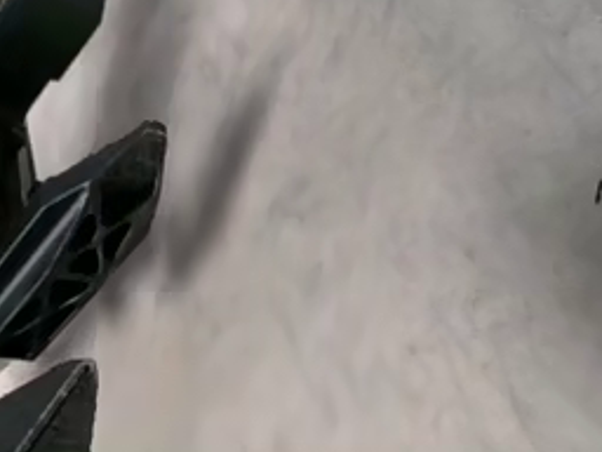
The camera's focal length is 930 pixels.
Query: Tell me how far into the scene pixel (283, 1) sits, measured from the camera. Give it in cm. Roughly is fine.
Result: approximately 19 cm
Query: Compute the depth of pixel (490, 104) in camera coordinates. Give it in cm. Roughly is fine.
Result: approximately 13 cm
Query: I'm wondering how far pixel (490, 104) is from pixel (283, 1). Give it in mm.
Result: approximately 66 mm
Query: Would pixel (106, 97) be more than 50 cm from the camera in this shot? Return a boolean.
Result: false
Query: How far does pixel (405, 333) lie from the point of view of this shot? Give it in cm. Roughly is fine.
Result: approximately 15 cm
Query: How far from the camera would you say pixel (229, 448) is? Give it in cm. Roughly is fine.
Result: approximately 20 cm
